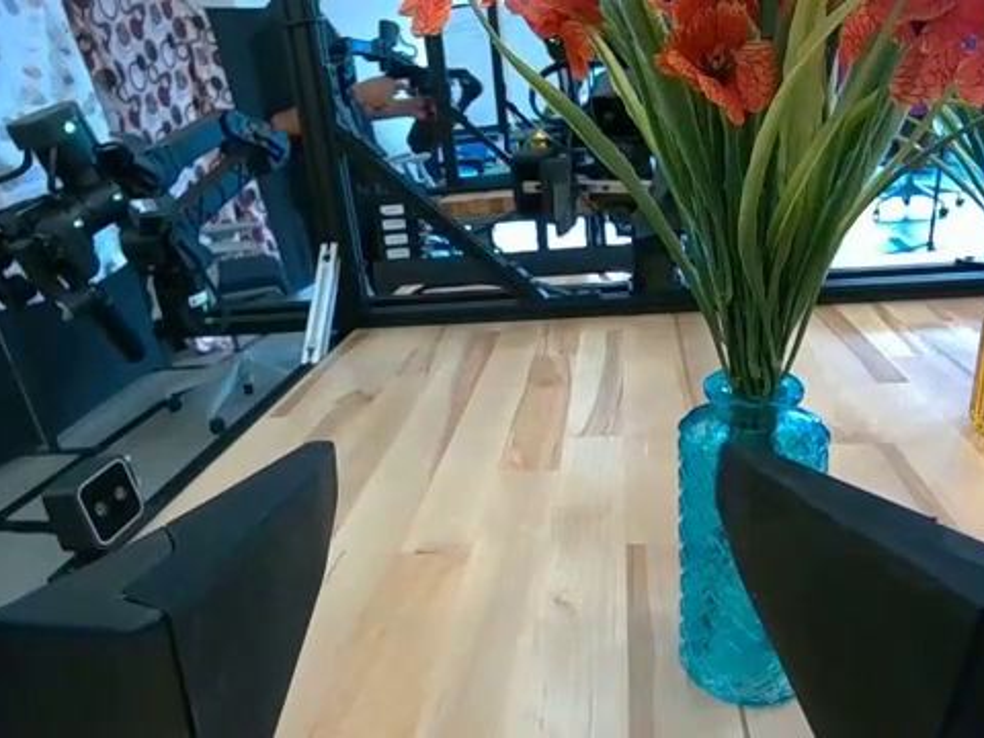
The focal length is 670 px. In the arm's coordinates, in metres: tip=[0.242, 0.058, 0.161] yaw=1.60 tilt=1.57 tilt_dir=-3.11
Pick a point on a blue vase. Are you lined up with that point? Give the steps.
Blue vase: at (726, 654)
Spot straight below the gripper: below the image
Gap right in the image ≈ 0.067 m
Gap up in the image ≈ 0.105 m
Image right, in the arm's axes = (cos(yaw), sin(yaw)) = (cos(1.60), sin(1.60)) = (-0.029, 1.000)
Image up, in the arm's axes = (-sin(yaw), cos(yaw)) = (-1.000, -0.029)
Move = gap right × image right + gap up × image up = 0.067 × (-0.029, 1.000) + 0.105 × (-1.000, -0.029) = (-0.107, 0.064) m
Target = tip + move = (0.242, 0.058) + (-0.107, 0.064) = (0.135, 0.122) m
Length of the move = √((-0.107)² + 0.064²) = 0.125 m
Lined up (within 0.02 m)? 0.125 ≥ 0.02, so no
